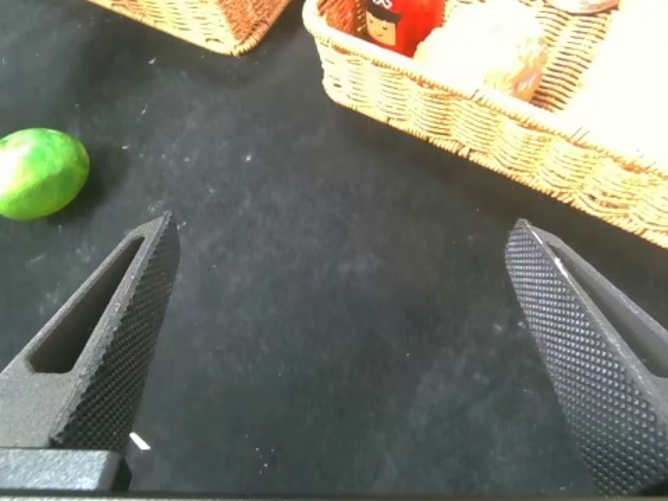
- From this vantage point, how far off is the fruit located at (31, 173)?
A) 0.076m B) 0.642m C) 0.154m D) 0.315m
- D) 0.315m
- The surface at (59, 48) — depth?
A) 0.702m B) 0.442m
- B) 0.442m
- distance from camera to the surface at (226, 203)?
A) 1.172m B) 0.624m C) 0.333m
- C) 0.333m
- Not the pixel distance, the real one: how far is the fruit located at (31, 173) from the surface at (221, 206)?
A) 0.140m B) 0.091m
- A) 0.140m
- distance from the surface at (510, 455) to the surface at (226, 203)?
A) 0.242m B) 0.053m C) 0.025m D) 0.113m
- A) 0.242m
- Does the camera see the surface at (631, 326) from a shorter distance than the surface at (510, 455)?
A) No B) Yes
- B) Yes
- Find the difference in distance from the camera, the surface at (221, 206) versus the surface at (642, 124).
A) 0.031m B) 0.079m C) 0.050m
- B) 0.079m
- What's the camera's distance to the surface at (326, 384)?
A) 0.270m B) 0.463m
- A) 0.270m
